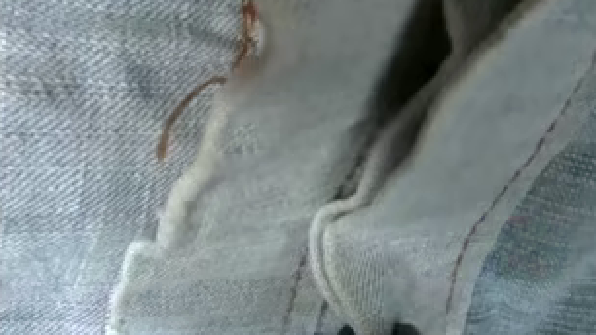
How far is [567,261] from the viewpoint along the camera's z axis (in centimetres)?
13.6

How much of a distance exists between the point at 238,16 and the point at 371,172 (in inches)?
1.52

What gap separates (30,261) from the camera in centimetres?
15.7

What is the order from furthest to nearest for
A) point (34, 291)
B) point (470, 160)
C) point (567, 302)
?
point (34, 291) > point (567, 302) > point (470, 160)

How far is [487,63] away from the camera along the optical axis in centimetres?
10.6

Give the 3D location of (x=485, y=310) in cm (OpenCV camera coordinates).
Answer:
(4.2, 3.2, 13.9)

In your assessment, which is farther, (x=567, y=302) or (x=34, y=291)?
(x=34, y=291)

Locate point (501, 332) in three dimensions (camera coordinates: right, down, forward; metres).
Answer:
(0.047, 0.038, 0.142)

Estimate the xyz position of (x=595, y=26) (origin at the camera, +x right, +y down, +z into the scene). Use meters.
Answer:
(0.055, -0.026, 0.110)

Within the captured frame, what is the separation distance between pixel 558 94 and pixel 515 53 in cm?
1.7

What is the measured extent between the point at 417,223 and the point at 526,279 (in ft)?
0.113

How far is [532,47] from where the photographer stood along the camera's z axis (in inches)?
4.22

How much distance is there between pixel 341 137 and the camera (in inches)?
4.63

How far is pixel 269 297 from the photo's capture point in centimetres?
13.0

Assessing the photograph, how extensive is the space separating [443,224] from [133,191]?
0.066 m

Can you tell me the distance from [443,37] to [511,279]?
5.8cm

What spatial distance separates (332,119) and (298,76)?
0.034 feet

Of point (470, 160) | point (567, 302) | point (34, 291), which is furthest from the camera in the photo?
point (34, 291)

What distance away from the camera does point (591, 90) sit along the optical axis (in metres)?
0.119

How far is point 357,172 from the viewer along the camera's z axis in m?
0.119

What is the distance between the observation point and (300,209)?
0.123m
